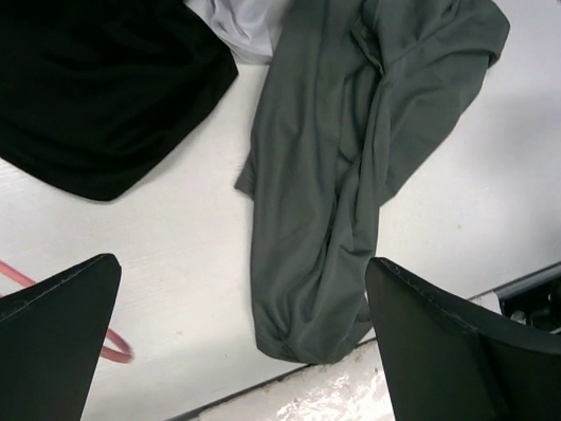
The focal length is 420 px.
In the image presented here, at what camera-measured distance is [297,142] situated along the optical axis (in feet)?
1.455

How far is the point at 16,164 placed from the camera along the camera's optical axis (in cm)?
36.9

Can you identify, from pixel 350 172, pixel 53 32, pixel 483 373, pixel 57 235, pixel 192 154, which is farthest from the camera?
pixel 350 172

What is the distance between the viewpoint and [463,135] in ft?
1.802

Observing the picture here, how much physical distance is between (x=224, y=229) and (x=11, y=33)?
10.32 inches

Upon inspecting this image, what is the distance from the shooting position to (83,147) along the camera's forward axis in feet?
1.206

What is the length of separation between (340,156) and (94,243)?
27.6 centimetres

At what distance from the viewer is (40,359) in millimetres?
93

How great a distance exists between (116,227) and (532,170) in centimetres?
54.6

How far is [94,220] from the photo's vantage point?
1.298 ft

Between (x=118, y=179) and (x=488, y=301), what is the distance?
479 millimetres

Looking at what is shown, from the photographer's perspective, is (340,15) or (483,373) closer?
(483,373)

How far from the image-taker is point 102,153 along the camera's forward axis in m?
0.374

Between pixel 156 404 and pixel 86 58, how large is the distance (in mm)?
339

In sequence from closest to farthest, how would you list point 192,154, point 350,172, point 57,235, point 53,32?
point 53,32 < point 57,235 < point 192,154 < point 350,172

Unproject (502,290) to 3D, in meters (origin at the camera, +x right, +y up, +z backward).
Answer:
(0.294, -0.106, -0.562)

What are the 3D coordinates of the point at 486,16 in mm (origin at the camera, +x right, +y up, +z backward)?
(243, 230, -505)

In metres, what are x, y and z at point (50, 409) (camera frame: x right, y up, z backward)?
(-0.057, -0.050, -0.098)

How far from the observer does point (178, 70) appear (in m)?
0.379

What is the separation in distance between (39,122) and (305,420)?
0.410 meters

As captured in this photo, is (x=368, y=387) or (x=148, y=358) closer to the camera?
(x=148, y=358)

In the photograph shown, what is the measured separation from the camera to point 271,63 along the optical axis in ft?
1.464

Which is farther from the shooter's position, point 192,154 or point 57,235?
point 192,154
